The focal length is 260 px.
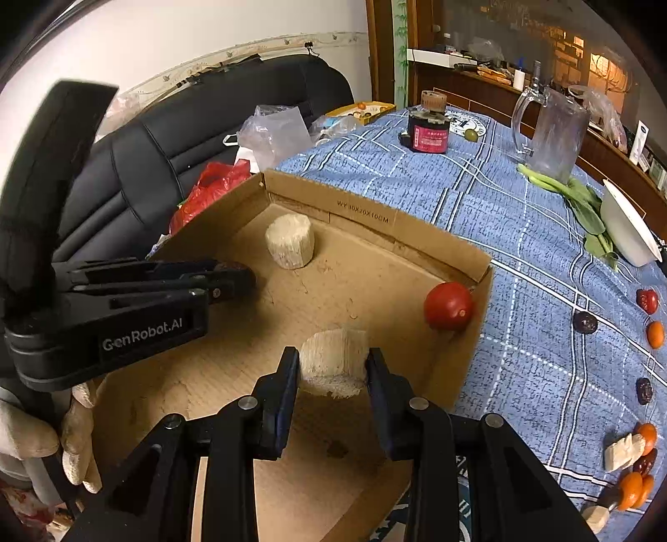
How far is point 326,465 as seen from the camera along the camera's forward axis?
4.44 inches

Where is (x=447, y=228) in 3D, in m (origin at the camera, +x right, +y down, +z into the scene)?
(0.106, -0.053, 0.210)

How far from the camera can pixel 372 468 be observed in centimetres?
11.0

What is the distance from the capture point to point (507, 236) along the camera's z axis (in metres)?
0.198

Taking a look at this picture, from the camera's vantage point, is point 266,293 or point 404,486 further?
point 266,293

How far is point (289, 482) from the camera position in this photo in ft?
0.352

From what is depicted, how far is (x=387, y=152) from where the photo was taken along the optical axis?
27.7 cm

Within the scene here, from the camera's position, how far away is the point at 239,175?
0.579 meters

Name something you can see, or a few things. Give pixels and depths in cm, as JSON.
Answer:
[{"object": "pale chunk", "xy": [334, 361], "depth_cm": 10.6}, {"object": "tomato", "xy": [448, 307], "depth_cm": 13.5}]

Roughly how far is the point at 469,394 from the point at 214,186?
620mm

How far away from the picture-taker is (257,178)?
0.208 metres

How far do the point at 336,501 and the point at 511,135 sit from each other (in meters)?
0.603

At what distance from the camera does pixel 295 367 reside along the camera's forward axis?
10.5 centimetres

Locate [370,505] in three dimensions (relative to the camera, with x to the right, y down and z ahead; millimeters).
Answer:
(20, 104, 88)

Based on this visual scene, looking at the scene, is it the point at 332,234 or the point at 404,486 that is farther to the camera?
the point at 332,234

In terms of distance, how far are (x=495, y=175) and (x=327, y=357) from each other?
31.9 cm

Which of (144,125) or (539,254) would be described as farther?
(144,125)

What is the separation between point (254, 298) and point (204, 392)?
7.3 centimetres
